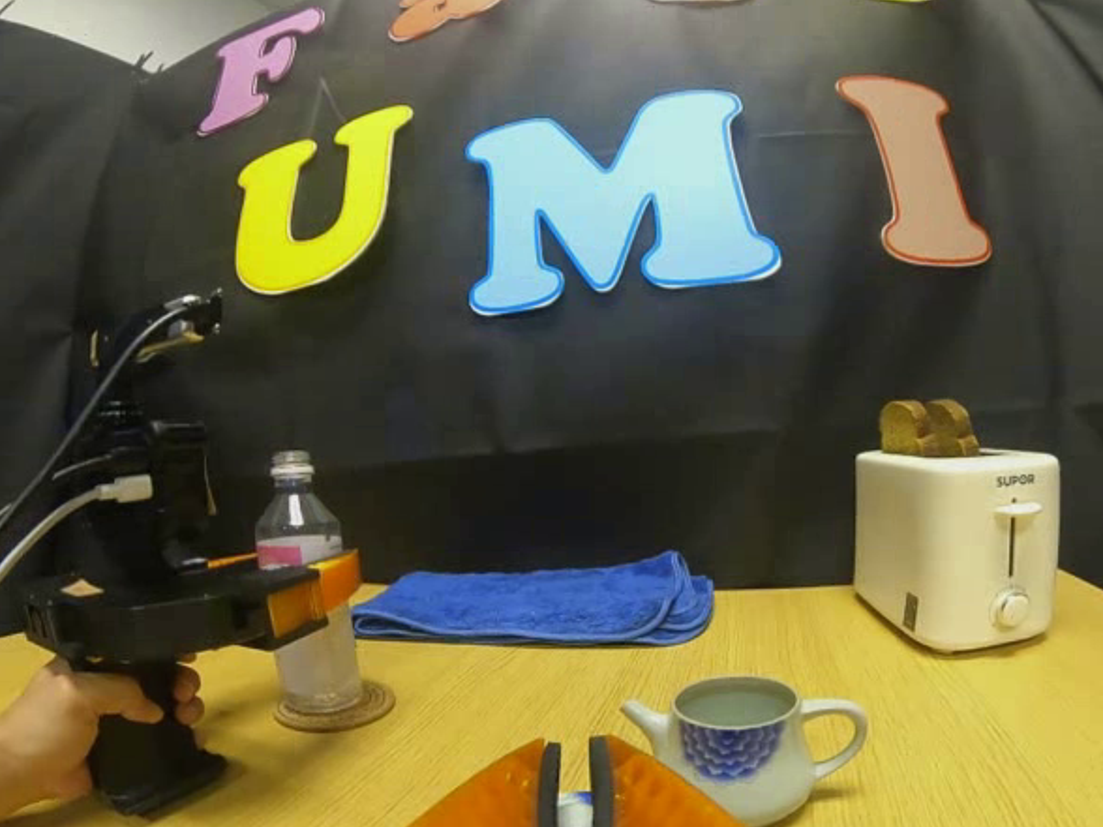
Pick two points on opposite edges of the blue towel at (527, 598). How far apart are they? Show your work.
Actual size ≈ 34.0 cm
Endpoints: (374, 598), (711, 598)
Size in the image = 711 − 374 = 337 px
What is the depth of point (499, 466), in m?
0.685
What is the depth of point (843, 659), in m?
0.412
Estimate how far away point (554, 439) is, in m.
0.666
